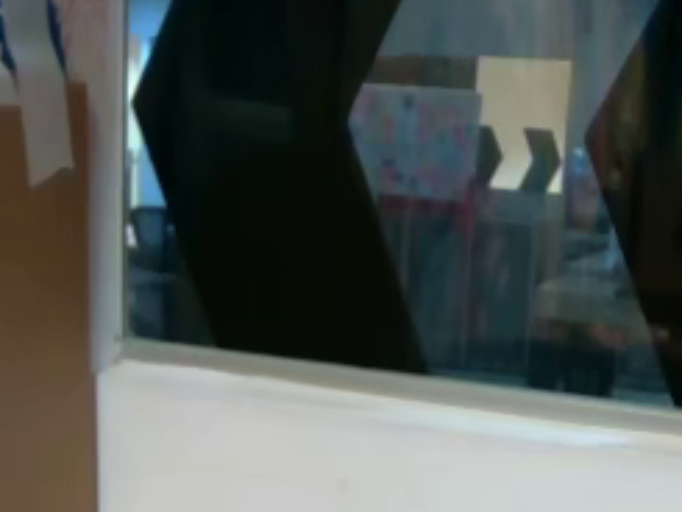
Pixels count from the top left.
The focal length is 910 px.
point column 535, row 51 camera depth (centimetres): 73
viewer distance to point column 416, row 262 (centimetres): 78
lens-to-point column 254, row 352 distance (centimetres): 85
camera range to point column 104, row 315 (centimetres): 86
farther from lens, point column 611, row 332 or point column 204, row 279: point column 204, row 279
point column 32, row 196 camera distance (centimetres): 77
